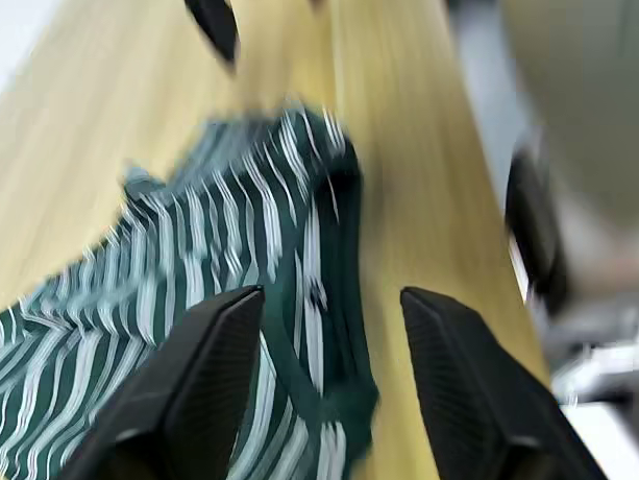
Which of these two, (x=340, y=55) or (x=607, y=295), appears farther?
(x=340, y=55)

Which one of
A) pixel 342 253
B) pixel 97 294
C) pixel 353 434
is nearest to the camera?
pixel 353 434

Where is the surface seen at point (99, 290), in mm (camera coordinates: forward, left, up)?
(273, 191, -44)

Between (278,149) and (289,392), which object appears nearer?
(289,392)

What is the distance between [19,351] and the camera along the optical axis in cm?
27.9

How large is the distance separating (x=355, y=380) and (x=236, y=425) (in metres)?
0.094

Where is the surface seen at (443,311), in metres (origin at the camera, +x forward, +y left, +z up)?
(0.074, -0.029, -0.017)

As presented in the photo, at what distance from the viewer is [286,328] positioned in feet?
0.599

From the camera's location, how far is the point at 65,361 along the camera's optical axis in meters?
0.248

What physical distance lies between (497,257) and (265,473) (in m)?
0.170

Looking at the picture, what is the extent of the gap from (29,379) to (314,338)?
259mm

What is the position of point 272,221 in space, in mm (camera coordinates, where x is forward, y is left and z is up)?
(220, 33, 12)

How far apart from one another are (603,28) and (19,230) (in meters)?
0.570

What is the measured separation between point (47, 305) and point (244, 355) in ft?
1.023

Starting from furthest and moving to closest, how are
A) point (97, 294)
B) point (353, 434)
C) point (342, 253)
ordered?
point (97, 294), point (342, 253), point (353, 434)

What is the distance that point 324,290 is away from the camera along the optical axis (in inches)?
7.53

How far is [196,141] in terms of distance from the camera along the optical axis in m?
0.325

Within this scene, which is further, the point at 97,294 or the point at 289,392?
the point at 97,294

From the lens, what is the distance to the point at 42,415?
23.0 cm

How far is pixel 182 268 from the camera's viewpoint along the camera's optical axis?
23.6cm

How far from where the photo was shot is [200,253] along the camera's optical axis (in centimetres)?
23.6

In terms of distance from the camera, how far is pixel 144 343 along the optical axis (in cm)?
22.2

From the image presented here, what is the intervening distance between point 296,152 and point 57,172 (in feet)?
1.281
